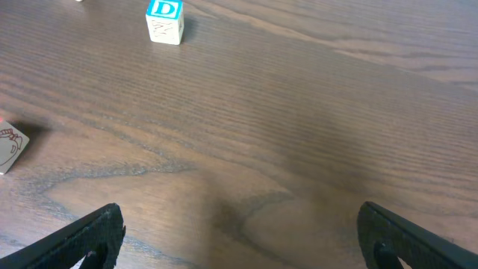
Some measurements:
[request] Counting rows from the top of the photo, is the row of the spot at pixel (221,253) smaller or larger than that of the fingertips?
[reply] The row number is larger for the spot at pixel (221,253).
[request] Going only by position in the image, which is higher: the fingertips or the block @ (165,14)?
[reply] In the image, the block @ (165,14) appears higher than the fingertips.
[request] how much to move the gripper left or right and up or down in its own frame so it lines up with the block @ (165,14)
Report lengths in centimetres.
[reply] Shift 6.7 cm to the left and 7.9 cm up.
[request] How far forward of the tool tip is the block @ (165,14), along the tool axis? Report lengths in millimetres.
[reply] I'd say 177 mm.
